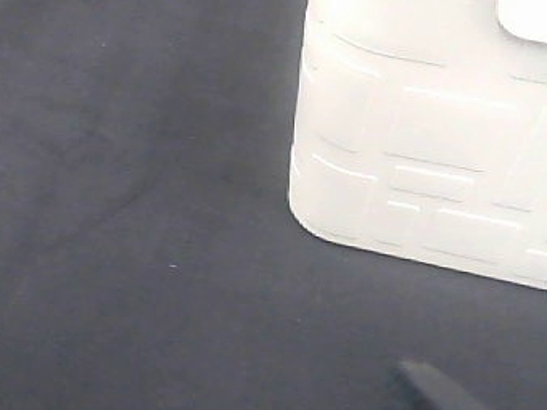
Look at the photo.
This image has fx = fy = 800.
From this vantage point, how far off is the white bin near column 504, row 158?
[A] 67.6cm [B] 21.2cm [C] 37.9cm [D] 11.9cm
[C] 37.9cm
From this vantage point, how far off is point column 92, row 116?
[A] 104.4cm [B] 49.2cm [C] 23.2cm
[B] 49.2cm
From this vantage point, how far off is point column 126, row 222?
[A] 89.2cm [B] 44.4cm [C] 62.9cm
[B] 44.4cm
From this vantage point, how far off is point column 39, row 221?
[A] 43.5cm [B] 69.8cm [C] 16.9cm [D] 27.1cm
[A] 43.5cm
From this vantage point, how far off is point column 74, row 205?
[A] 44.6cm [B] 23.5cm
[A] 44.6cm
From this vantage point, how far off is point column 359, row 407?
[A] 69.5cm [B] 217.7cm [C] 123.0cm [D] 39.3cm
[D] 39.3cm
